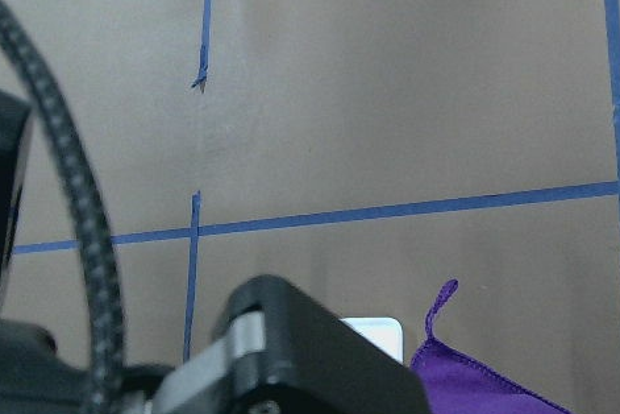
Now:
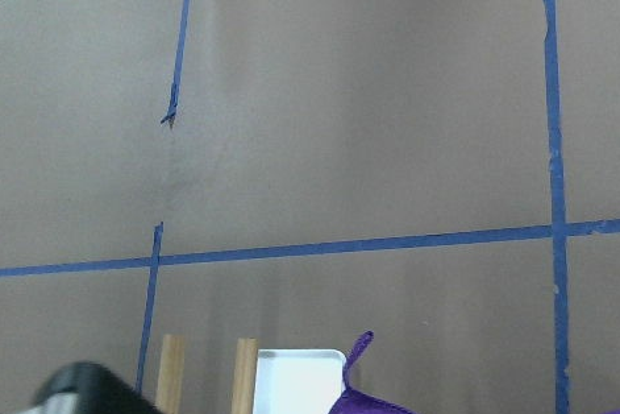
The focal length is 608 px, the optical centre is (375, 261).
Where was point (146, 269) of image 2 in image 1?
[187, 240]
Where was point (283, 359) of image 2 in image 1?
hidden
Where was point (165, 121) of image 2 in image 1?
[196, 86]
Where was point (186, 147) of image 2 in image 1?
[220, 111]
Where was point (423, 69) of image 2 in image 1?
[471, 19]
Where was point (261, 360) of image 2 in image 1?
hidden
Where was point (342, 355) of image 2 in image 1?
[397, 322]
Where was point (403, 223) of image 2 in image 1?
[456, 184]
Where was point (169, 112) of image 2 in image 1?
[199, 76]
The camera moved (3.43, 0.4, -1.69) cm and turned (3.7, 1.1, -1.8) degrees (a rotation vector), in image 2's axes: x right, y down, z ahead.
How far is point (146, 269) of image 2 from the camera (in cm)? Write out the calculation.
In image 1: (187, 240)
Lens distortion: small
Corrected for the turn = (187, 240) rotated by (-3.7, -1.1, 1.8) degrees = (174, 273)
Disparity in x = 174 - 146 = 28 px
Pixels from centre = 174 - 375 = -201 px
Depth = (focal length * move right - pixels from centre * move ahead) / disparity = (608 * 3.43 - (-201) * (-1.69)) / 28 = (2085.44 - 339.69) / 28 = 1745.75 / 28 = 62.3 cm
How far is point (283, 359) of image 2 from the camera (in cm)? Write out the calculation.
In image 1: hidden, so can't triangulate
Estimated depth ≈ 53.6 cm
